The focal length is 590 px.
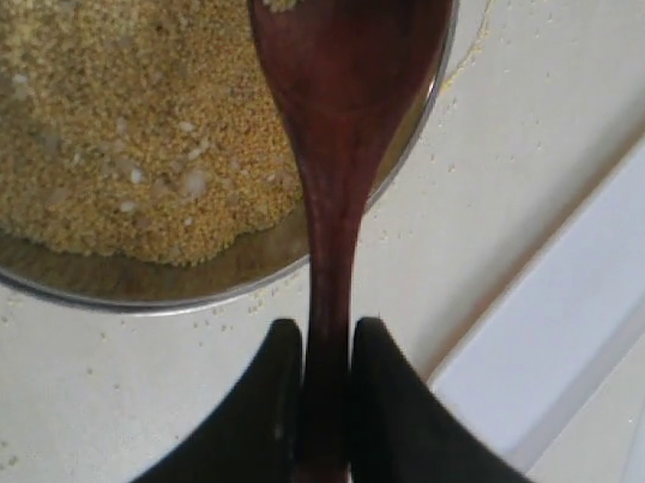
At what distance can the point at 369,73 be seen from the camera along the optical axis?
10.2 cm

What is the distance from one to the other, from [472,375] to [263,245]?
251mm

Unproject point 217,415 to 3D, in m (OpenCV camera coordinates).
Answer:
(-0.015, 0.024, 0.085)

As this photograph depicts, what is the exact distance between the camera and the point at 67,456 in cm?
23.8

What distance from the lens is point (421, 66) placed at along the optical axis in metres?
0.10

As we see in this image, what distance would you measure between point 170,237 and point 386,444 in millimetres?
96

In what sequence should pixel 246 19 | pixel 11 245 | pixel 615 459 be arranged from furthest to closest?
pixel 615 459 → pixel 246 19 → pixel 11 245

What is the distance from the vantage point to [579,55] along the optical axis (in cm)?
29.8

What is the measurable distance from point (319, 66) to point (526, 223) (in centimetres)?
26.8

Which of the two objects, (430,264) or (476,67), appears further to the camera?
(430,264)

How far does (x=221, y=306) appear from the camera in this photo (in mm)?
246

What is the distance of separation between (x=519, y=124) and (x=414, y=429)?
0.810 feet

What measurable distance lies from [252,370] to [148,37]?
9.0 centimetres

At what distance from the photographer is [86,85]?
0.448 ft

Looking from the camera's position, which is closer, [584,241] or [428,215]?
[428,215]

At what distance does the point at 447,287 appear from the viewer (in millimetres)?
326

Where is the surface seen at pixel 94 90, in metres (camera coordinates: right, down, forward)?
(-0.053, -0.035, 0.138)

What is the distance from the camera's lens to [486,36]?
0.26m

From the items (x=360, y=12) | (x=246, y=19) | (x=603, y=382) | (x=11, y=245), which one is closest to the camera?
(x=360, y=12)

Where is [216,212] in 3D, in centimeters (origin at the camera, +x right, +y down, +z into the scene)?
(-2.9, -0.8, 16.4)

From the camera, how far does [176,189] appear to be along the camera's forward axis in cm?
15.6

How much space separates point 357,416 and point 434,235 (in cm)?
20.6

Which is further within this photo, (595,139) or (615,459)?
(615,459)
